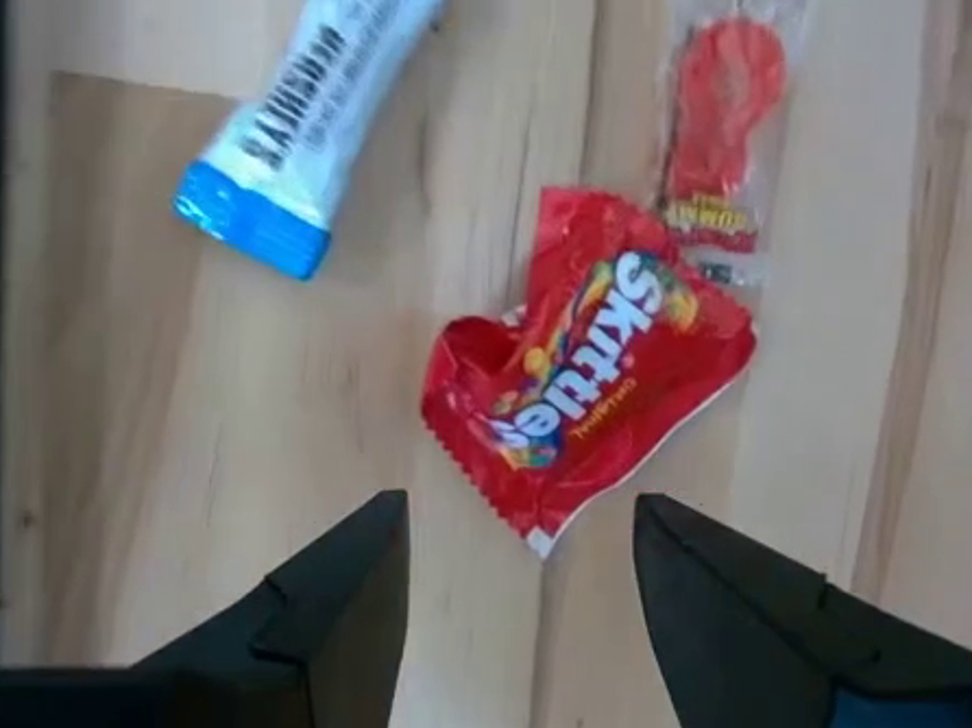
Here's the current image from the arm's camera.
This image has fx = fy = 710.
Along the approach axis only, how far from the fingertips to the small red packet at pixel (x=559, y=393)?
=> 0.055 m.
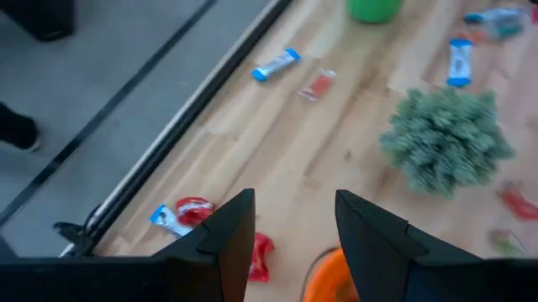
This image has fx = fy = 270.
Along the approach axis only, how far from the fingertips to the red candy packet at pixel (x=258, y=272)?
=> 0.208 m.
